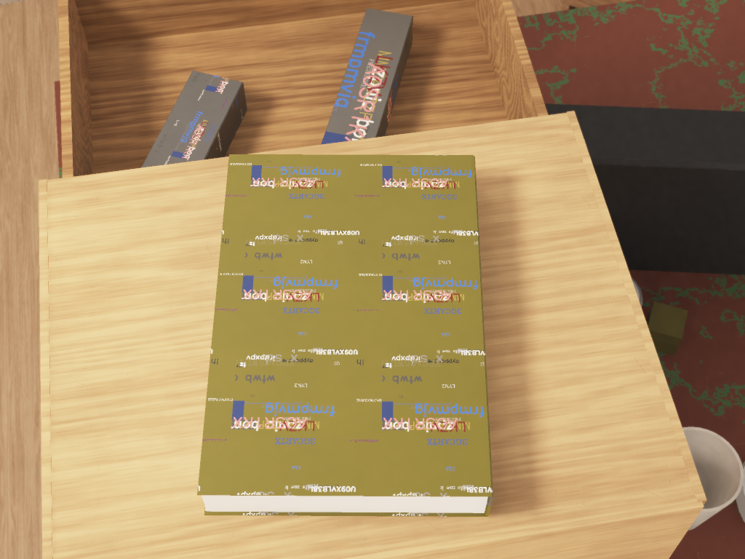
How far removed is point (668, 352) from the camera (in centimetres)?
125.4

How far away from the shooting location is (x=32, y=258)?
93.88 inches

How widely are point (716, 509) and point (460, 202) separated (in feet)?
1.596

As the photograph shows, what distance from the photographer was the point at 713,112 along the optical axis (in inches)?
56.22

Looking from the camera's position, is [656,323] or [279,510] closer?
[279,510]

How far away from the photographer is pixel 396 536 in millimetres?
668

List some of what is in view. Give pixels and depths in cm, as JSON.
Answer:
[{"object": "box", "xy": [371, 78], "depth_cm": 96.0}, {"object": "book", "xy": [348, 341], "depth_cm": 70.1}]

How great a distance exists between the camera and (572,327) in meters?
0.743

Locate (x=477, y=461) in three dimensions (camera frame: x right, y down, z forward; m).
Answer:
(0.061, 0.106, 0.658)

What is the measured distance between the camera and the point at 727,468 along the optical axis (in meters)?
1.112

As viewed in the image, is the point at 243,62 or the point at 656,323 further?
the point at 656,323

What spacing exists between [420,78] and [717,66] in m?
0.638

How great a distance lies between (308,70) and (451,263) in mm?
349

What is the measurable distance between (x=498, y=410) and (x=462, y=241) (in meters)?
0.113

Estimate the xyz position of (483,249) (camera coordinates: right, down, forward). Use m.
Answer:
(0.076, -0.021, 0.777)

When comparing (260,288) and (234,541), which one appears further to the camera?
(260,288)

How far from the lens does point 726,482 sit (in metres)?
1.114

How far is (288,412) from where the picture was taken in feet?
2.214
